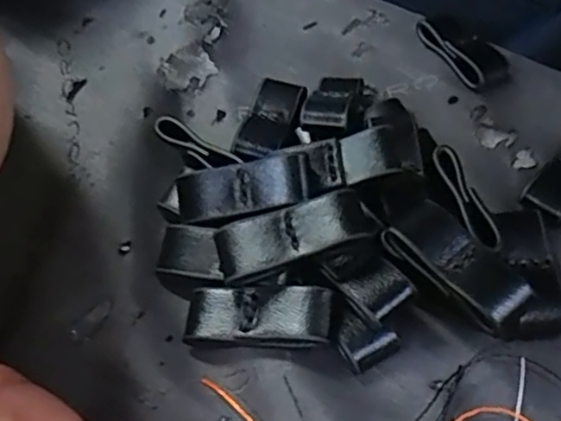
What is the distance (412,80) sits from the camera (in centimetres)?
15.8

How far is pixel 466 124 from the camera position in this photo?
14.7 centimetres

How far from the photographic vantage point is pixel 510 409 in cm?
10.4

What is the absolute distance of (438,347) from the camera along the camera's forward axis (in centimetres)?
11.4

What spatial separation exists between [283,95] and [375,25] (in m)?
0.041

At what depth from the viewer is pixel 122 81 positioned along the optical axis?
0.159 metres

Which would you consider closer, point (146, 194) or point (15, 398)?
point (15, 398)

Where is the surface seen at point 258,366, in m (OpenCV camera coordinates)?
(-0.004, 0.029, 0.112)

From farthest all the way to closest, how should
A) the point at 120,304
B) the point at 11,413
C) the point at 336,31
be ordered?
the point at 336,31 > the point at 120,304 > the point at 11,413

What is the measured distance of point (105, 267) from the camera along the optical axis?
12.5 cm

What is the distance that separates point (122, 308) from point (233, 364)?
0.024 metres

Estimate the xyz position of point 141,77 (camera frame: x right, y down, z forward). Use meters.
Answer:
(-0.034, -0.032, 0.159)

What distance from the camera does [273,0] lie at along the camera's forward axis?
18.5 cm

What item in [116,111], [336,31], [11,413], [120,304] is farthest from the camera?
[336,31]

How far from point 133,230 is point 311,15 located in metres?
0.086

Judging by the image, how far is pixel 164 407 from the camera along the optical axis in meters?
0.110

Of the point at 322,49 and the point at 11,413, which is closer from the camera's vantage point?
the point at 11,413

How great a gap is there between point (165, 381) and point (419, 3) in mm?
183

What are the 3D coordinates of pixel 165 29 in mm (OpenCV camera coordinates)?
(-29, -47, 168)

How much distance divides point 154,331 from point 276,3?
0.108 meters

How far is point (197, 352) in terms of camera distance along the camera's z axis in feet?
0.387

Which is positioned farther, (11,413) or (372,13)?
(372,13)
